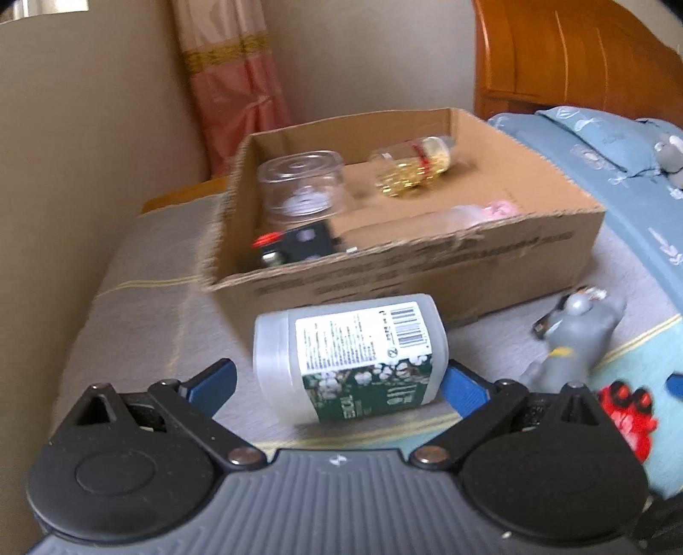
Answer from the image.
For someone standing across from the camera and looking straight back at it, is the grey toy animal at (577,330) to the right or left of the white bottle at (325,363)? Left
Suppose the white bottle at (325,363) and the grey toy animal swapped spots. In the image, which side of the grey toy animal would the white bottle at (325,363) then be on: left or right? Right
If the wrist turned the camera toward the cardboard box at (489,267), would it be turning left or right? Right
